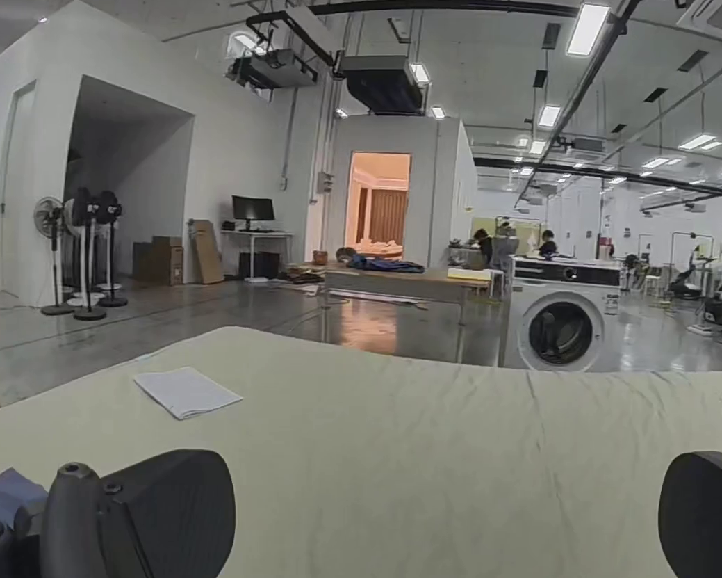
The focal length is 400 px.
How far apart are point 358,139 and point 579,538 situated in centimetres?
736.5

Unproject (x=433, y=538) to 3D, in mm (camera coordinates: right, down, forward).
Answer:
(74, 310, 423)

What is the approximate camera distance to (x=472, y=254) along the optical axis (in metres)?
6.290

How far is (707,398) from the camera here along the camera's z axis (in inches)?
28.16

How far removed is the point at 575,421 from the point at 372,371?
0.515 m

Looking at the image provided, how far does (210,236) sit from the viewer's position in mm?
5540

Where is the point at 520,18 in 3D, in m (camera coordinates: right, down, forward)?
(2.765, -5.133, 5.816)

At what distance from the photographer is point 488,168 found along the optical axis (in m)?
7.579

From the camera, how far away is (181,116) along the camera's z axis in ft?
16.354

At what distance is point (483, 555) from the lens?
0.386 meters

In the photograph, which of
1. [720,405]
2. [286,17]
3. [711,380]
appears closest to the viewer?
[720,405]

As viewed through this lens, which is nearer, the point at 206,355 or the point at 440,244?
the point at 206,355

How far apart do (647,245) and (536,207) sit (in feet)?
8.535

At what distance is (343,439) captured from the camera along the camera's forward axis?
662 millimetres

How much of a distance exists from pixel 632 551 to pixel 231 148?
646.2 cm

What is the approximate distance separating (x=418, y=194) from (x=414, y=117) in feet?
4.763

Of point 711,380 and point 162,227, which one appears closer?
point 711,380

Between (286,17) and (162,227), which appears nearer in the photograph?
(286,17)

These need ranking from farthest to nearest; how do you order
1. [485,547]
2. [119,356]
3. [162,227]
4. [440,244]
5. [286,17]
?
[440,244] → [162,227] → [286,17] → [119,356] → [485,547]

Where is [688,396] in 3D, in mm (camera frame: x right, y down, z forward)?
(824, 301, 748)

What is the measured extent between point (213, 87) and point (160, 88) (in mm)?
1044

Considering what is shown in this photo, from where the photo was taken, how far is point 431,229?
683.0cm

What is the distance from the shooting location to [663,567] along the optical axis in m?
0.296
